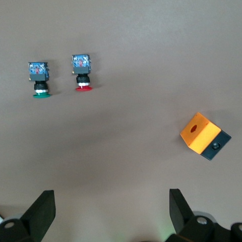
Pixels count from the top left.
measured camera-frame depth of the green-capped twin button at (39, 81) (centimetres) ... 43
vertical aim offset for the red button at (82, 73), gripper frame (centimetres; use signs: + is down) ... -13
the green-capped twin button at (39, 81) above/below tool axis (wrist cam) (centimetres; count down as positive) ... -12
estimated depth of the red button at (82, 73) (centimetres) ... 43
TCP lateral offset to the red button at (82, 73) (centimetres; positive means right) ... -8
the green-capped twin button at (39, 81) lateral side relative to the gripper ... left
